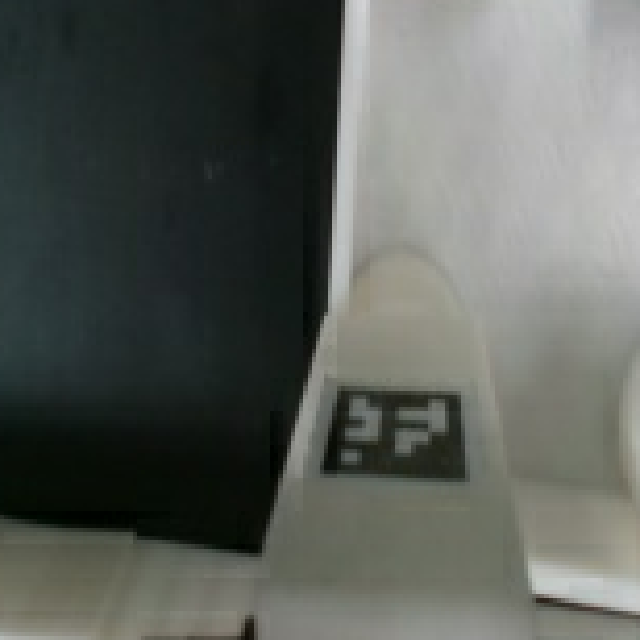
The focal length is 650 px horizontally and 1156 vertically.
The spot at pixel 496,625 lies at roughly 6.8 centimeters from the camera.
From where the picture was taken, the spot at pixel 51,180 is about 15.9 centimeters away.
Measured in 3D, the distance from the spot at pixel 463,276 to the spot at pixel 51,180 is 9.8 centimeters.
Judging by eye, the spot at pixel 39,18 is 15.3 centimeters from the camera.
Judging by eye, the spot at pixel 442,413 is 9.0 centimeters from the camera.
